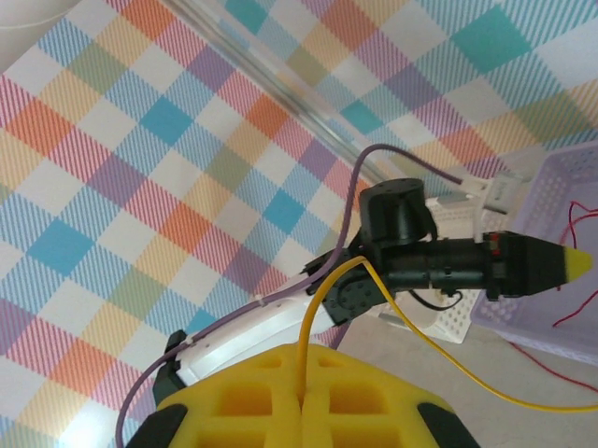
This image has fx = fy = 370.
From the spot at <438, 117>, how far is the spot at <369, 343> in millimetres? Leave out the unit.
512
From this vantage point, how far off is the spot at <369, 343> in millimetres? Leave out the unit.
826
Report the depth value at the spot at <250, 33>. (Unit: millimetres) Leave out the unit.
836
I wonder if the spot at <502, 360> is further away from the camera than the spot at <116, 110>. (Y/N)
N.
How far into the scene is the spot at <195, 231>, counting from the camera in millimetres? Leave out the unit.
842
